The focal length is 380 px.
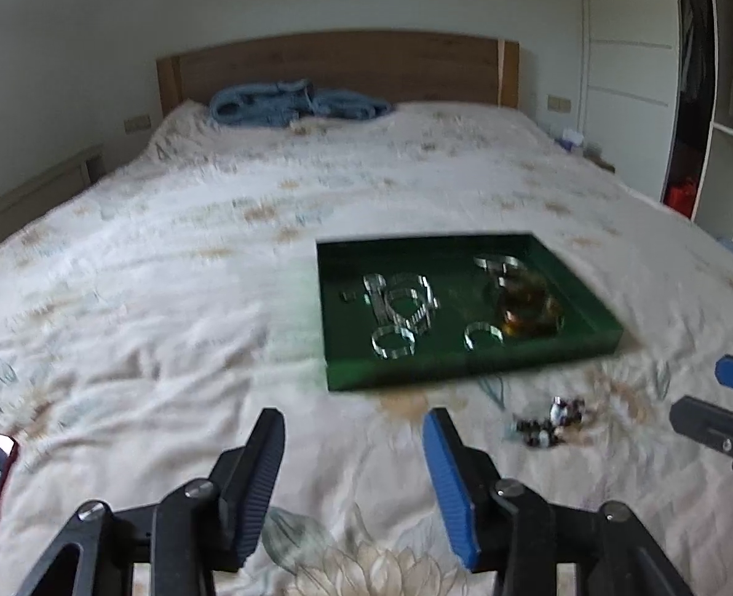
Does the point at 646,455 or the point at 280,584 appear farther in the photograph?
the point at 646,455

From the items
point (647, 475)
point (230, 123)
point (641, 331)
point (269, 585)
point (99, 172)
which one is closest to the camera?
point (269, 585)

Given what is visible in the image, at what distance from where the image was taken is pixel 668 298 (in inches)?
16.10

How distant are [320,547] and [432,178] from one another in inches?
30.81

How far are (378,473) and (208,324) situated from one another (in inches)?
9.56

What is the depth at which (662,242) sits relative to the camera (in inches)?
22.53

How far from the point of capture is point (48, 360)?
1.047 feet

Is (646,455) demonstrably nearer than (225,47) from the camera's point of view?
Yes

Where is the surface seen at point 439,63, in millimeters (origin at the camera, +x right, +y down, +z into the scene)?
(376, -1183, 1622)

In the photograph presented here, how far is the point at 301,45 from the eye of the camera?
1.517 meters

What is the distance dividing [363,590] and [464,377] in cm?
19.0

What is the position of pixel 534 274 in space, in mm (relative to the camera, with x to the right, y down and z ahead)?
(200, -29, 421)

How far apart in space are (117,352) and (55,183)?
5.372 ft

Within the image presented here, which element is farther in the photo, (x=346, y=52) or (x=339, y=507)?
(x=346, y=52)

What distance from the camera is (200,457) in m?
0.242

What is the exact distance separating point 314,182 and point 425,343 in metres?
0.572

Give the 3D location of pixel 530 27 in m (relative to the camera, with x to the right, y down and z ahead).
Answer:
(0.915, -1.511, 1.557)

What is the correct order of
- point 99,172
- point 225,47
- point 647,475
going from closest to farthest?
1. point 647,475
2. point 225,47
3. point 99,172

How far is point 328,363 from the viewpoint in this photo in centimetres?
28.6

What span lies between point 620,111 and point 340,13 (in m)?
1.531

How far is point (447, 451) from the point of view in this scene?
3.72 inches

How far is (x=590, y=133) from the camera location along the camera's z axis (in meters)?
1.844

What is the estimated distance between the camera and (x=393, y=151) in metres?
1.104
